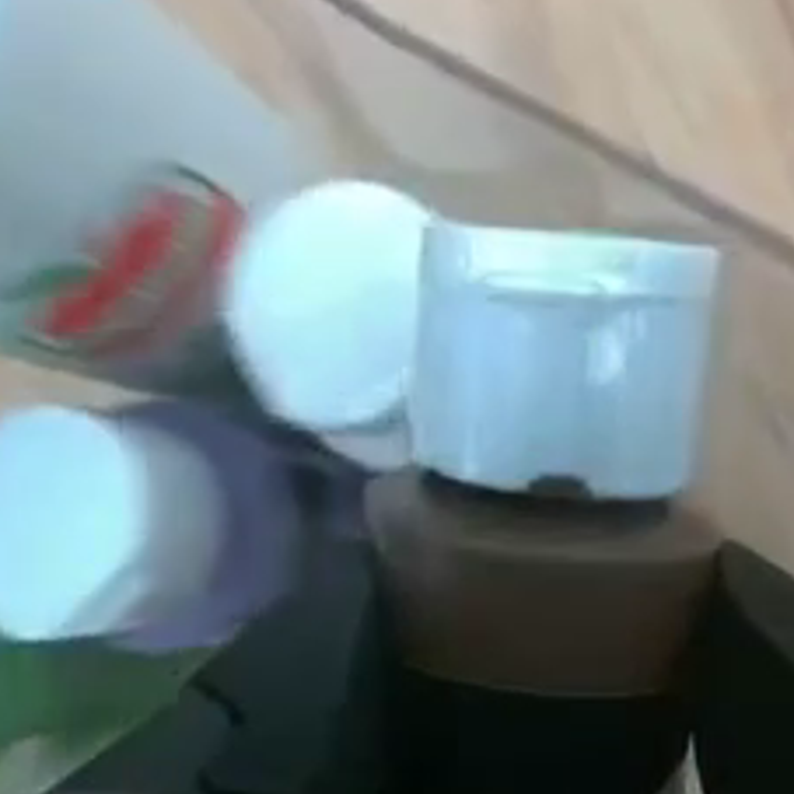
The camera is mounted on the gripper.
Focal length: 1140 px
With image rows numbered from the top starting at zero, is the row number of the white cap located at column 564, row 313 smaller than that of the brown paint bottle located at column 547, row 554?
Yes.
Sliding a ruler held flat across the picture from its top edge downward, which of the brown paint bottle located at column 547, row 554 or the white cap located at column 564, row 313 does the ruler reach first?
The white cap.
